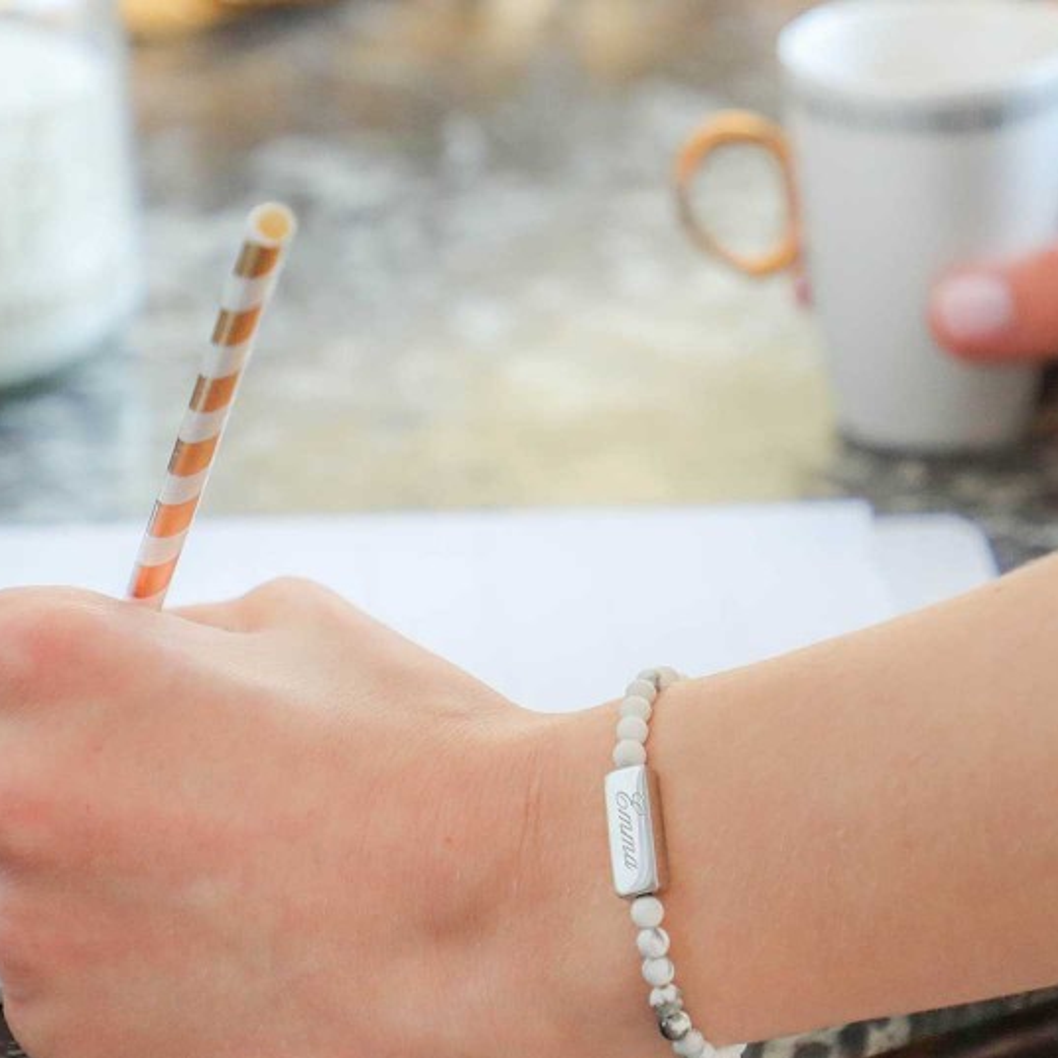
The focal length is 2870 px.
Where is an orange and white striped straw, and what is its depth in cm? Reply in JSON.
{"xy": [211, 400], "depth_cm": 46.2}
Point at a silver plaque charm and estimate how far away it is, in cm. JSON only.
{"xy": [635, 832], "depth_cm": 44.8}
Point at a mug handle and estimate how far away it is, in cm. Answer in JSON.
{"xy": [696, 160], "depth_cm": 68.9}
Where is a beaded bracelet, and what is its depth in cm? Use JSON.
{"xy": [649, 873], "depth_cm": 44.6}
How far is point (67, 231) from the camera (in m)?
0.644
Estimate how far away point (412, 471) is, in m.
0.644
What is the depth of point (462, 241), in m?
0.754
